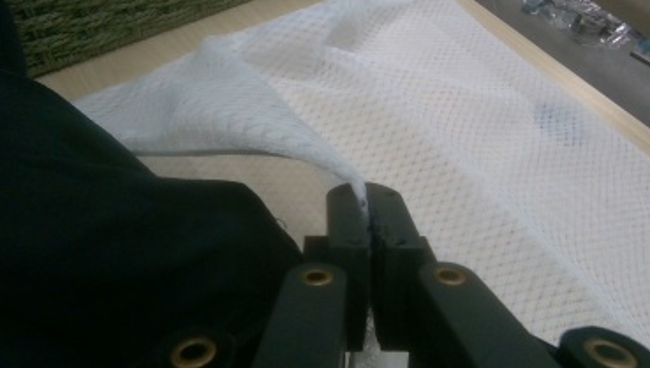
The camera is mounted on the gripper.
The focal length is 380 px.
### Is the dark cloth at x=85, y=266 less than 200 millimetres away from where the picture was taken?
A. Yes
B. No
A. Yes

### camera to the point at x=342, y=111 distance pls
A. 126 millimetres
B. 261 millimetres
B. 261 millimetres

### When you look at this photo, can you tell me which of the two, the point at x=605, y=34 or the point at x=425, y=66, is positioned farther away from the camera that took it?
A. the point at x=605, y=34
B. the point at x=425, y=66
A. the point at x=605, y=34

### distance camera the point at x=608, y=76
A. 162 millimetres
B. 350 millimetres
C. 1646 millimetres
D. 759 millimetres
C. 1646 millimetres

